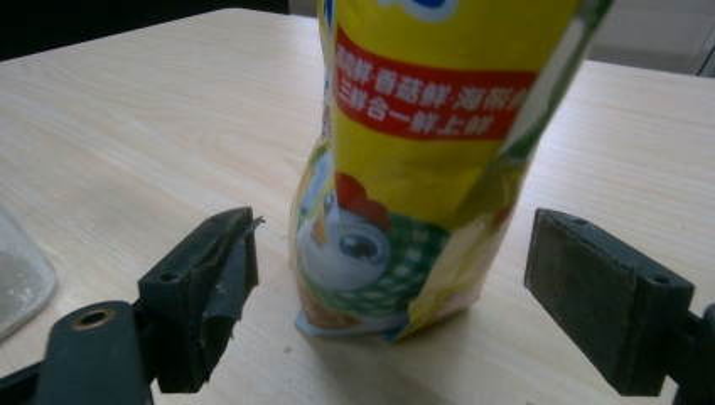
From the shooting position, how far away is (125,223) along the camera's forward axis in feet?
0.696

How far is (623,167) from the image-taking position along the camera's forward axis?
23.9 cm

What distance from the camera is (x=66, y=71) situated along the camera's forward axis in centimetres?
40.9

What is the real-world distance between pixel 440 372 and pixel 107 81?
428mm

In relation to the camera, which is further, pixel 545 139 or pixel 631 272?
pixel 545 139

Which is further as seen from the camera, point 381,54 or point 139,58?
point 139,58

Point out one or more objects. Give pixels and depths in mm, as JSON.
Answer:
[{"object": "pouch", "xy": [413, 152], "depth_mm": 73}]

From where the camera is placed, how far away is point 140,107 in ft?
1.093

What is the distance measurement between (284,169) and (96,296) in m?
0.126

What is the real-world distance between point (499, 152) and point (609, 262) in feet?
0.097

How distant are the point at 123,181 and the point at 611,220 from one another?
11.86 inches

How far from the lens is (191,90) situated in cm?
35.8

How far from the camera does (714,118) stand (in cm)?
28.5

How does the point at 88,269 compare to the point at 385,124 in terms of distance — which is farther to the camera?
the point at 88,269

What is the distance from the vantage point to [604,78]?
35.2 centimetres

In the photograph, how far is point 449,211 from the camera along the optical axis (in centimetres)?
8.5

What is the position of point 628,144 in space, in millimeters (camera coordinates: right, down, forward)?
(195, -42, 261)

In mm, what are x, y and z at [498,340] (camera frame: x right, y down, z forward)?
(57, 56, 147)
